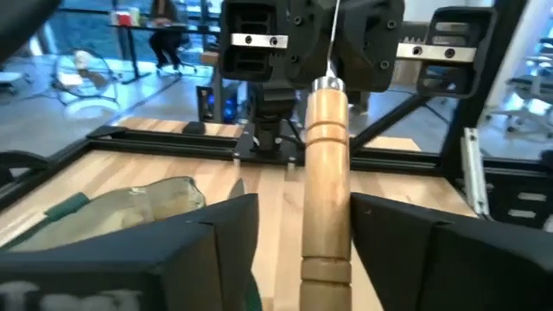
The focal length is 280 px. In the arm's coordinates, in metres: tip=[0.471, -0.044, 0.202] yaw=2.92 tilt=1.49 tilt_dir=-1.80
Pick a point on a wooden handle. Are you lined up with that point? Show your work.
Wooden handle: pixel (325, 289)
Going straight down, the gripper lands at: (304, 207)
Gap right in the picture ≈ 0.006 m
Gap up in the picture ≈ -0.029 m
Picture right, in the arm's axes = (cos(yaw), sin(yaw)) = (cos(2.92), sin(2.92)) = (-0.976, 0.220)
Picture up, in the arm's axes = (-sin(yaw), cos(yaw)) = (-0.220, -0.976)
Move = gap right × picture right + gap up × picture up = 0.006 × (-0.976, 0.220) + (-0.029) × (-0.220, -0.976) = (0.001, 0.030) m
Target = tip + move = (0.471, -0.044) + (0.001, 0.030) = (0.472, -0.014) m
Length of the move = √(0.001² + 0.030²) = 0.030 m
Lined up (within 0.02 m)? 0.030 ≥ 0.02, so no
